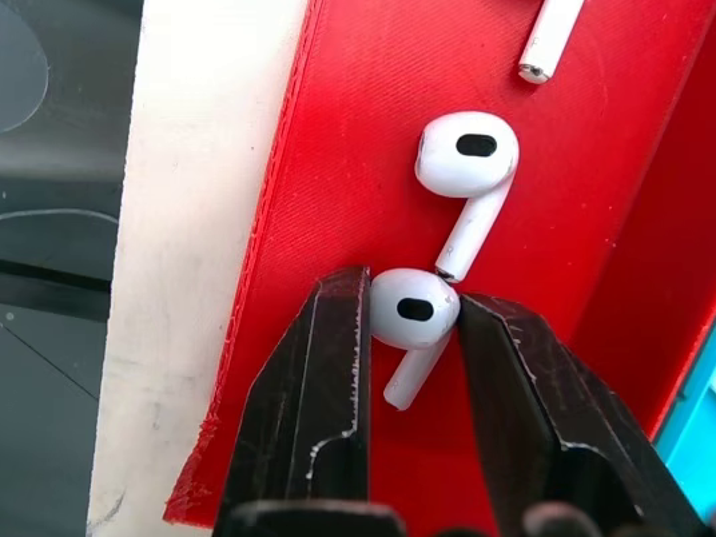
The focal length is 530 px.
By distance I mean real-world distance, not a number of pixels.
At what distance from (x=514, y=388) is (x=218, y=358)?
0.062 m

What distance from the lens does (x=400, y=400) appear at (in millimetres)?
106

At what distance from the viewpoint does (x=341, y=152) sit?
0.096 meters

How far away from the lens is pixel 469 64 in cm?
9.3

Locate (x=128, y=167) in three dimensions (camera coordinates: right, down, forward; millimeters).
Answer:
(-42, -19, 98)

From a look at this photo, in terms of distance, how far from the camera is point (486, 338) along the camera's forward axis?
0.274 feet

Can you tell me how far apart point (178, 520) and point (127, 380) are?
3.7 cm

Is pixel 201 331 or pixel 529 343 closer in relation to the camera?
pixel 529 343

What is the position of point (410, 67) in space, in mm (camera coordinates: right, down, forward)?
(9, -36, 92)

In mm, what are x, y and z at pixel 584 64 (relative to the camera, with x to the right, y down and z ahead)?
(42, -38, 94)

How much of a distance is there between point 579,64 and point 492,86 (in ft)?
0.055

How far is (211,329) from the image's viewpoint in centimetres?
10.6

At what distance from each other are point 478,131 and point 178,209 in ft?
0.186

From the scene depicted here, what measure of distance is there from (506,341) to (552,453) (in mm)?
19

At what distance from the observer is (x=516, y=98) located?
0.312 ft

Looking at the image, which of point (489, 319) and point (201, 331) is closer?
point (489, 319)

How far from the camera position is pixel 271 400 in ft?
0.209

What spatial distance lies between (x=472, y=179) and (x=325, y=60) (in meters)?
0.033

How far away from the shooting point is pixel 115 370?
0.357ft

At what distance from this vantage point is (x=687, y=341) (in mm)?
80
